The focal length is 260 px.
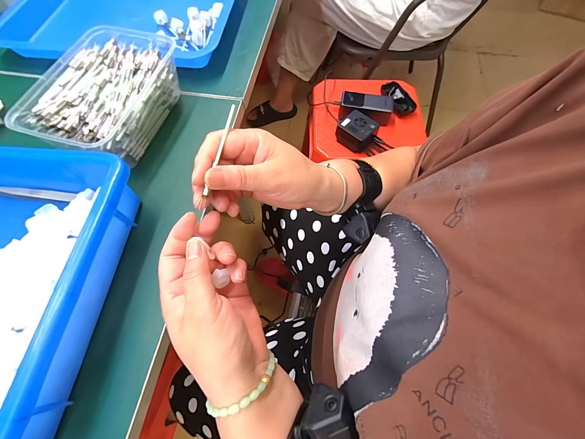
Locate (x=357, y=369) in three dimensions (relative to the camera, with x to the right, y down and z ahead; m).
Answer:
(0.050, 0.116, 0.199)

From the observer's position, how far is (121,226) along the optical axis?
0.249 m

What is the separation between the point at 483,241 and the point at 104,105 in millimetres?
374

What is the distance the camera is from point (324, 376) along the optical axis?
30.3 centimetres

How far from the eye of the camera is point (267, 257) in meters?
0.972

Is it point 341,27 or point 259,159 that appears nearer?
point 259,159

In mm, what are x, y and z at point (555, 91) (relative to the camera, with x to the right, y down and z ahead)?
(183, -89, 180)

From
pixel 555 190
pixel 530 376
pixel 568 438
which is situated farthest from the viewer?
pixel 555 190

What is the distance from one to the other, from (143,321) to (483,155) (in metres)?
0.324

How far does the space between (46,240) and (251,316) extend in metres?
0.211

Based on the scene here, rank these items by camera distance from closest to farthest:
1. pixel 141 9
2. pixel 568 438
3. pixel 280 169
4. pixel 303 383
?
pixel 568 438
pixel 280 169
pixel 303 383
pixel 141 9

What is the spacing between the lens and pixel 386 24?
2.672ft

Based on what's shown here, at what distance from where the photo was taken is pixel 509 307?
161 millimetres

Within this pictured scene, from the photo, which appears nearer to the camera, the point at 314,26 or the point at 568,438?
the point at 568,438

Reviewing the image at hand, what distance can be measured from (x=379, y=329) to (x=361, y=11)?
0.955 m

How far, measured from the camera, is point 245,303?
23.2 centimetres

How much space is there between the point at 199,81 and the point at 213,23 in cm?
12.4

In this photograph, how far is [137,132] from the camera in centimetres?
28.5

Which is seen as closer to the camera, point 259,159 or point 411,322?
point 411,322

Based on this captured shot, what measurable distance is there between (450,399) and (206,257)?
0.181 meters

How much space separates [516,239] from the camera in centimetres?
17.4

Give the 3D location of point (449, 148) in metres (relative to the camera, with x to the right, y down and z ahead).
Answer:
(0.162, -0.074, 0.268)

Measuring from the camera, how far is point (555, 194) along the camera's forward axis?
16.5 cm
